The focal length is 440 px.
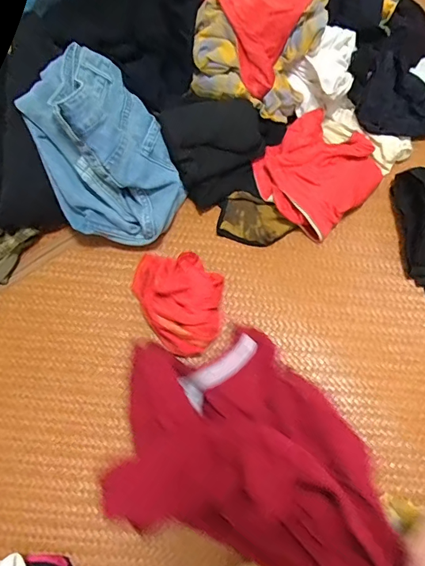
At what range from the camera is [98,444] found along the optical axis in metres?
0.556

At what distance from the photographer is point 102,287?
0.634m

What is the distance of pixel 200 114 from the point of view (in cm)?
66.4

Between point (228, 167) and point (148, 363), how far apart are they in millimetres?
313

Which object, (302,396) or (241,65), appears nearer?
(302,396)

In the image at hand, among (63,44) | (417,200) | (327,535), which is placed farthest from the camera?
(63,44)

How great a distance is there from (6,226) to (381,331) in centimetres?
54.3

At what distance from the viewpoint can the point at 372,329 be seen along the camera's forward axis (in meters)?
0.602

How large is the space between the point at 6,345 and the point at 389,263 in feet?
1.807

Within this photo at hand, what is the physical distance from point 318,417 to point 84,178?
429 mm

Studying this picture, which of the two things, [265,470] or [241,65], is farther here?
[241,65]

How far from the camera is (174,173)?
63.4cm

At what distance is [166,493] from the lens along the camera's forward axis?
456mm

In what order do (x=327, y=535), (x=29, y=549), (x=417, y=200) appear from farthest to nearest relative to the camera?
(x=417, y=200)
(x=29, y=549)
(x=327, y=535)

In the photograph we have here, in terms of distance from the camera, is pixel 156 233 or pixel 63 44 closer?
pixel 156 233

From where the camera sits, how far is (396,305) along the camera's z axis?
613mm

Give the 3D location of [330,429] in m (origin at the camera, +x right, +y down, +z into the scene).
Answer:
(0.137, 0.171, 0.506)

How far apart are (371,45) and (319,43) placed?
0.315 ft

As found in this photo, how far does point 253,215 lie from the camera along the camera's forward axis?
65.8 centimetres

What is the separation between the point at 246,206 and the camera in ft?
2.171

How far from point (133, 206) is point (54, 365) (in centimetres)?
24.3

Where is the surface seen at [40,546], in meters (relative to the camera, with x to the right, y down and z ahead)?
(-0.201, 0.309, 0.514)

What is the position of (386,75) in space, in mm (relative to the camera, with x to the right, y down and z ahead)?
(271, -324, 685)
